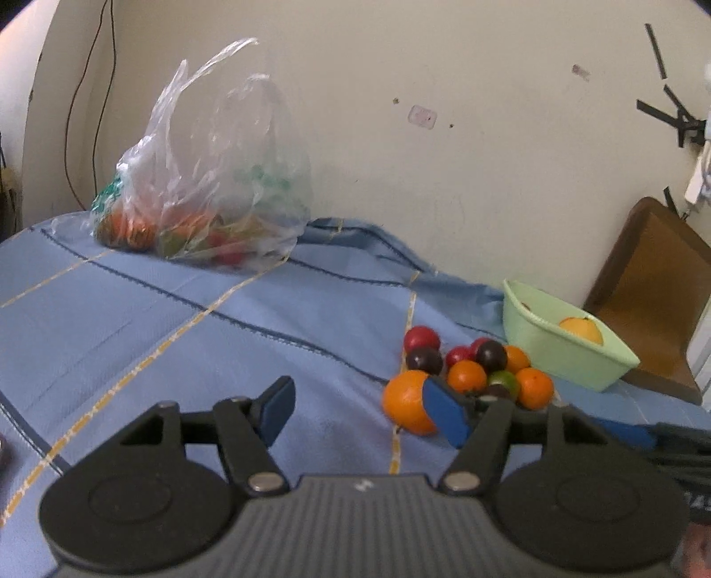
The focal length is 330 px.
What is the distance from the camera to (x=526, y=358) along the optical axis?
0.891ft

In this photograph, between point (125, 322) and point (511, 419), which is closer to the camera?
point (511, 419)

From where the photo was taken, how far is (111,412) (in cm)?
12.8

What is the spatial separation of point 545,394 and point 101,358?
0.316m

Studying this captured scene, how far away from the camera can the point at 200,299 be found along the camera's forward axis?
0.809 ft

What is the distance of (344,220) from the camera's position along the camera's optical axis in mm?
442

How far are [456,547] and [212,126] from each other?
13.87 inches

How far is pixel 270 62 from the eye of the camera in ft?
1.134

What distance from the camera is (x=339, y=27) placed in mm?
321

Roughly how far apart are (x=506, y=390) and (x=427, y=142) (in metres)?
0.325

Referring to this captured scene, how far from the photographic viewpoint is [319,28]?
0.322 meters

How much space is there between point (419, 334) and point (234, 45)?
29.4 cm

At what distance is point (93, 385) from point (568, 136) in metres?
0.569

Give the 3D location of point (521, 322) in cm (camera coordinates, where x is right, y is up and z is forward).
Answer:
(16.0, -1.8, 30.9)

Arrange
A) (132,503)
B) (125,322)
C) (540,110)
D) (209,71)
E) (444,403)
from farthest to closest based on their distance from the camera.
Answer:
(540,110)
(209,71)
(125,322)
(444,403)
(132,503)

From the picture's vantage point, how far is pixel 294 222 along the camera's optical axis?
37.3 cm

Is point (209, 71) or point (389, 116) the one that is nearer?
point (209, 71)

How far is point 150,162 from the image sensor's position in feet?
0.836

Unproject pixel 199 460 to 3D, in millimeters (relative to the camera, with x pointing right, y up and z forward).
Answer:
(-75, -71, 125)

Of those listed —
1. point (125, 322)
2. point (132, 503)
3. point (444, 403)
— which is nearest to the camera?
point (132, 503)

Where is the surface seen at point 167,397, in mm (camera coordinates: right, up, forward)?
(-108, -51, 154)

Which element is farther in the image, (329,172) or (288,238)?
(329,172)

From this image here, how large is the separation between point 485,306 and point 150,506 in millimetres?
445
